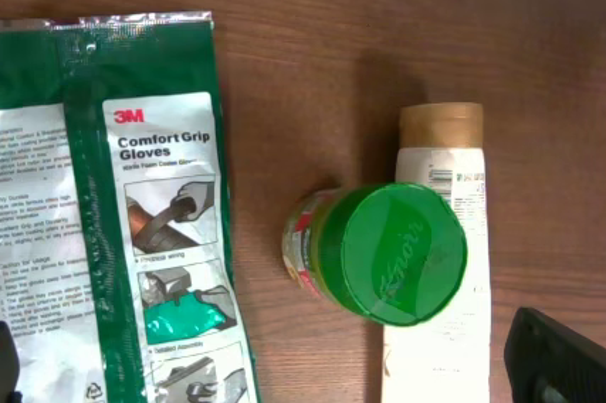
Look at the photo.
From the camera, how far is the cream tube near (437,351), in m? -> It's roughly 0.274 meters from the lens.
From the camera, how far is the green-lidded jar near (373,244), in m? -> It's roughly 0.205 meters from the lens.
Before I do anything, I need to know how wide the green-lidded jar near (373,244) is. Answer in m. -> Somewhere near 0.059 meters.
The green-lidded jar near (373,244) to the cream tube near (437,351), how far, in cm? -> Close to 11.6 centimeters.
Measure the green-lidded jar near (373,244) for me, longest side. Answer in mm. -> 94 millimeters end to end.
